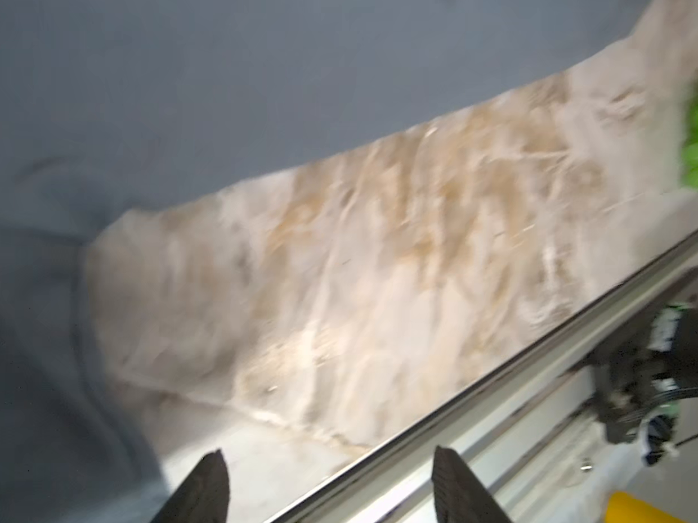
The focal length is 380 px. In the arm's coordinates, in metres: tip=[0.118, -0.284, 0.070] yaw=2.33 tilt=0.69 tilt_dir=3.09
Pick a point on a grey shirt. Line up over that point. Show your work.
Grey shirt: at (150, 52)
Going straight down, the gripper lands at: (250, 396)
Gap right in the image: about -0.034 m
Gap up in the image: about 0.112 m
Image right, in the arm's axes = (cos(yaw), sin(yaw)) = (cos(2.33), sin(2.33)) = (-0.688, 0.725)
Image up, in the arm's axes = (-sin(yaw), cos(yaw)) = (-0.725, -0.688)
Move = gap right * image right + gap up * image up = -0.034 * (-0.688, 0.725) + 0.112 * (-0.725, -0.688) = (-0.058, -0.102) m
New position = tip + move = (0.118, -0.284) + (-0.058, -0.102) = (0.060, -0.386) m
Length of the move = sqrt((-0.058)^2 + (-0.102)^2) = 0.117 m
Lined up already (within 0.02 m)? 0.117 >= 0.02, so no
